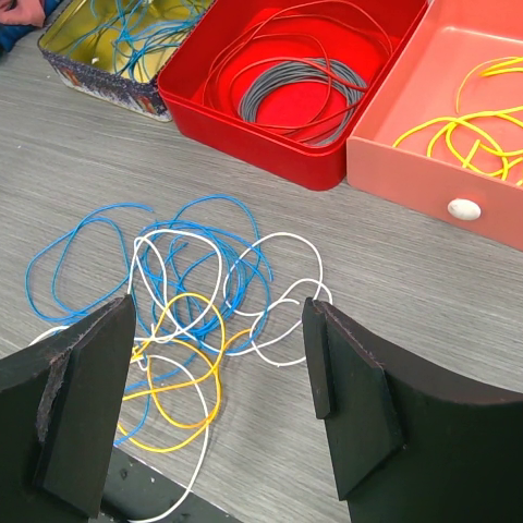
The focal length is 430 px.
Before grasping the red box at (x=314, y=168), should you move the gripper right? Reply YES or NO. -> YES
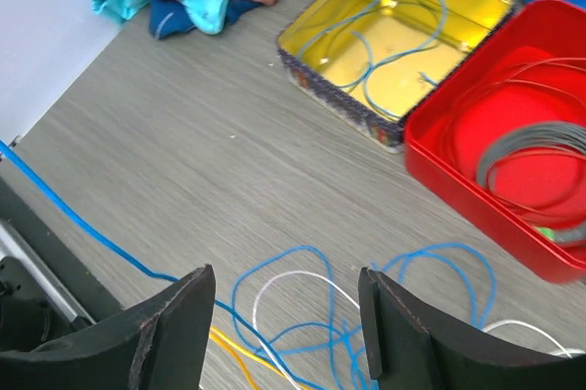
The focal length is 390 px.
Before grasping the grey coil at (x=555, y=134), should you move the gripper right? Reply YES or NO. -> YES
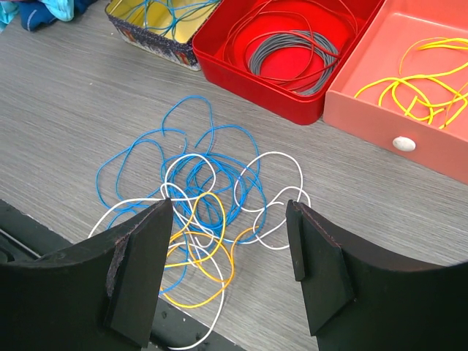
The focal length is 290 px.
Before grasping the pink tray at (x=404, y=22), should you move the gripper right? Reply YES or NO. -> YES
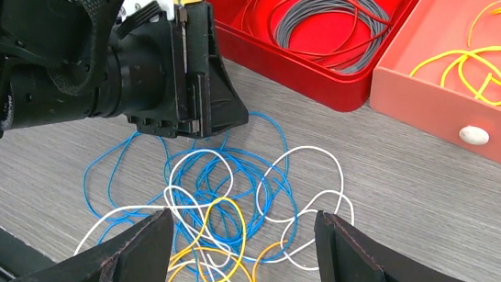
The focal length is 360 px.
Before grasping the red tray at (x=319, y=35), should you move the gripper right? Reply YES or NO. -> YES
